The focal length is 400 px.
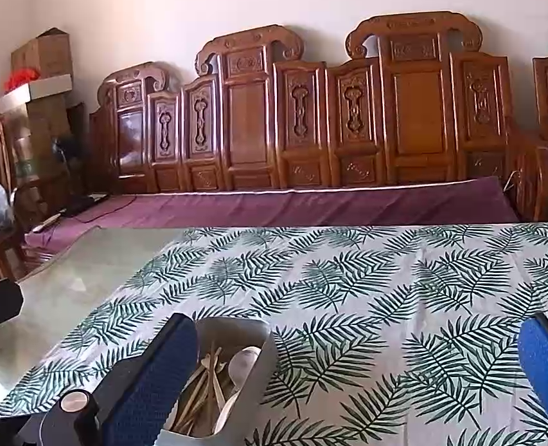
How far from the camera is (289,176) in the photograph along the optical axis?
1.61 metres

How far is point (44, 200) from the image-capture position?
181.8cm

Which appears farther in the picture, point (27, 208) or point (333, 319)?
point (27, 208)

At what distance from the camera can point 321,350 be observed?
53.1cm

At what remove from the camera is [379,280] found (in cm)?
66.0

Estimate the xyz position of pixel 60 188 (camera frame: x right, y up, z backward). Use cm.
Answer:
(-115.7, 16.5, -189.8)

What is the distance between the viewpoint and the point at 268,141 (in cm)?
162.3

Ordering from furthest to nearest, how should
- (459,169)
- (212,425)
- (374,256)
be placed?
(459,169) → (374,256) → (212,425)

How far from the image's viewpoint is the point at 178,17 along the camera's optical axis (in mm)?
1690

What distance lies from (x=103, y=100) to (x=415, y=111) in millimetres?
1651

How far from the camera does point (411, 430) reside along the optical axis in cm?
37.1

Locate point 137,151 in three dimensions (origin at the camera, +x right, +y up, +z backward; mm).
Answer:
(-719, 356, -1954)

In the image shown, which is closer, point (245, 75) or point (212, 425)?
point (212, 425)

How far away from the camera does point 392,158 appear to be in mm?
1419

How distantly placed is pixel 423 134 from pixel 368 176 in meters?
0.26

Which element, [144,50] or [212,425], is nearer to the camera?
[212,425]

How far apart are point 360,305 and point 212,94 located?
53.85 inches

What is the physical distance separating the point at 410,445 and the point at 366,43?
140.8 centimetres

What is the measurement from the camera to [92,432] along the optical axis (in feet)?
0.24

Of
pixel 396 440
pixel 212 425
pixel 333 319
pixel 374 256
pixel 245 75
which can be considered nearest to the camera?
pixel 396 440

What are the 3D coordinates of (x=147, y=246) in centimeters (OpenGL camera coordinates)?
(-33.5, -6.1, -100.4)

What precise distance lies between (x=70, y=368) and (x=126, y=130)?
1623 mm

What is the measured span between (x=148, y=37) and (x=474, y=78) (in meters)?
1.55
